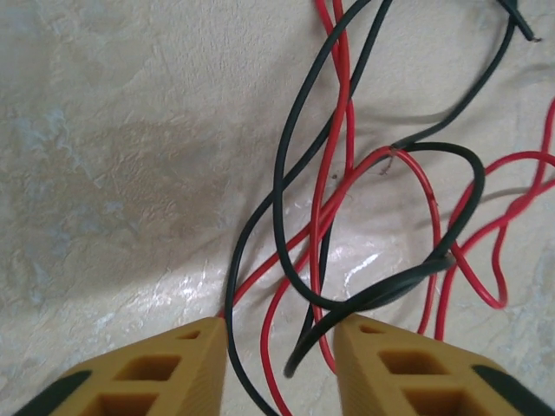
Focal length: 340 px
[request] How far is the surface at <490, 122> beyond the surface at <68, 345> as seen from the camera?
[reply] Approximately 4.0cm.
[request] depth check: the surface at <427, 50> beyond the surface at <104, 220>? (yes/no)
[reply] Yes.
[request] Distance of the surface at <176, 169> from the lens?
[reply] 11.9cm or so.
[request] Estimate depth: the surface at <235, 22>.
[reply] 11.5cm from the camera.
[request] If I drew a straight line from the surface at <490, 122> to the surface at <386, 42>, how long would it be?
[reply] 6.8cm or so.
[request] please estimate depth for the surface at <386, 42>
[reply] I'd estimate 13.4cm.
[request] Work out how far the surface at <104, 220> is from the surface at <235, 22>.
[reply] That's roughly 8.2cm.
